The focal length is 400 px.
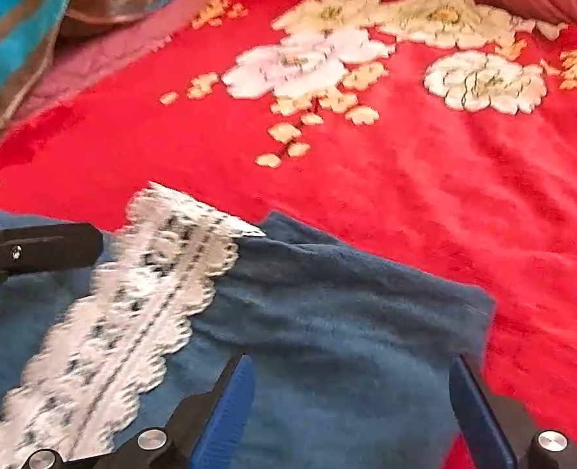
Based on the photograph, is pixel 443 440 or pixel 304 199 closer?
pixel 443 440

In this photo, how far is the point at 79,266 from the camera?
0.155 m

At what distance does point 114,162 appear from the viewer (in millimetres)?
313

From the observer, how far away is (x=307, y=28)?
1.421 ft

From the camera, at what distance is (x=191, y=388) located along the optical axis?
144 mm

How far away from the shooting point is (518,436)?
6.6 cm

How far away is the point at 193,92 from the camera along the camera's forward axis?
36.8cm

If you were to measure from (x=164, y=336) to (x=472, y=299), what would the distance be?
0.124 meters

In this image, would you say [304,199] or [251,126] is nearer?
[304,199]

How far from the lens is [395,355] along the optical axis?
134 mm

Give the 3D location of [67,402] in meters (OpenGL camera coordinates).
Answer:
(-0.095, -0.066, -0.137)

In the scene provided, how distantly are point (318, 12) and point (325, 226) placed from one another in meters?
0.386

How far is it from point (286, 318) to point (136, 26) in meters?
0.624

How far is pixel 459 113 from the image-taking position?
26.1cm

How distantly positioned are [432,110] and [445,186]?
85mm

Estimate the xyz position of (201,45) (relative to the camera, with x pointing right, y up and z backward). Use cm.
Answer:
(-12.2, 24.8, -47.9)

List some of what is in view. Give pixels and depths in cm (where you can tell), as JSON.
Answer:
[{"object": "folded pants", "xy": [343, 303], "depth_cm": 14.8}, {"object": "lace", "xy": [160, 277]}]

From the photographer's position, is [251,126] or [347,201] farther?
[251,126]
